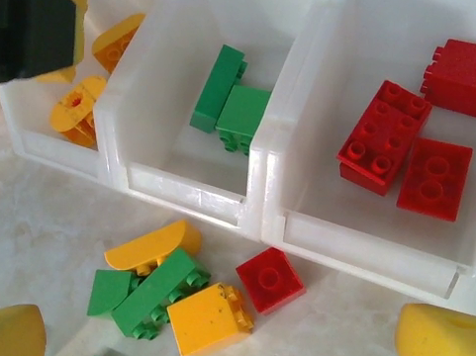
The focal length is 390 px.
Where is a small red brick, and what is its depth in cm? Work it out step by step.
Location: (270, 280)
Opposite edges: (256, 256), (283, 304)
Span in pixels = √((283 - 256)² + (304 - 256)²) = 55 px
Physical span ≈ 3.3 cm
Distance = focal length · physical span / span in pixels = 390 · 3.3 / 55 = 23.4 cm
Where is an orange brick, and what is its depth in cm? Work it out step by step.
Location: (209, 318)
Opposite edges: (174, 336), (244, 303)
Span in pixels = √((244 - 174)² + (336 - 303)²) = 77 px
Physical span ≈ 4.8 cm
Distance = focal length · physical span / span in pixels = 390 · 4.8 / 77 = 24.3 cm
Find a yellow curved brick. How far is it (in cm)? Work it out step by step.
Location: (154, 244)
Opposite edges: (110, 266), (200, 232)
Span in pixels = √((200 - 110)² + (266 - 232)²) = 96 px
Physical span ≈ 6.7 cm
Distance = focal length · physical span / span in pixels = 390 · 6.7 / 96 = 27.2 cm
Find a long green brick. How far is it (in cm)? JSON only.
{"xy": [154, 292], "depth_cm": 25.1}
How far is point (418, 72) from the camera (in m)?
0.283
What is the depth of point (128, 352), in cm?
27.2
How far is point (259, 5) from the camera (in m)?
0.299
